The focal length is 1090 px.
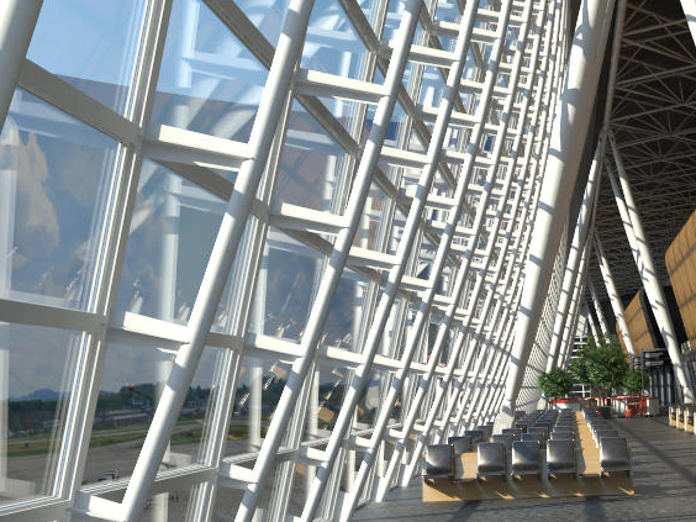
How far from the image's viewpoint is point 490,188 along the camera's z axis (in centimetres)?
1712

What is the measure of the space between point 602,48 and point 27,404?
928 inches

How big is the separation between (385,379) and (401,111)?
449cm

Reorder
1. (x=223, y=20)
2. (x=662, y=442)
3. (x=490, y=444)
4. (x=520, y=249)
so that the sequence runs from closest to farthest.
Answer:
(x=223, y=20), (x=490, y=444), (x=520, y=249), (x=662, y=442)

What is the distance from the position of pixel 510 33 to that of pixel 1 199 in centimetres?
1981

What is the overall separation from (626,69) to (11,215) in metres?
50.7

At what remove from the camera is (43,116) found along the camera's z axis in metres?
5.76

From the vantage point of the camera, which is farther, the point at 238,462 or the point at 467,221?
the point at 467,221

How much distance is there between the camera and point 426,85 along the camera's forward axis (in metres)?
15.7

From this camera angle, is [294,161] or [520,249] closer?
[294,161]

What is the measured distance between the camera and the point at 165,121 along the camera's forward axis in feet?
23.7

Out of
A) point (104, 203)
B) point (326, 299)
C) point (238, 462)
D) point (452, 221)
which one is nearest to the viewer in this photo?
point (104, 203)

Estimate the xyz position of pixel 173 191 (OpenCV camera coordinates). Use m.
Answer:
(-1.14, -0.44, 7.51)

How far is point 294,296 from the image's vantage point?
10.9 m

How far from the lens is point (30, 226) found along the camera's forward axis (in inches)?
228

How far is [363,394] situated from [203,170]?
8.03 meters

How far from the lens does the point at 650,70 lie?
5166cm

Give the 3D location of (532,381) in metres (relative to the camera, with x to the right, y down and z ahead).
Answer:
(10.12, 6.58, 59.00)

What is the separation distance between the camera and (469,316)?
19.6 m

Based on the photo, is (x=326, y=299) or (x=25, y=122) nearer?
(x=25, y=122)

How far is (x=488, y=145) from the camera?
23991 mm

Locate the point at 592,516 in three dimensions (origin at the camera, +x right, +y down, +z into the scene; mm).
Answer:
(3112, 3232, 13393)

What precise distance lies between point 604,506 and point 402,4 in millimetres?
7021
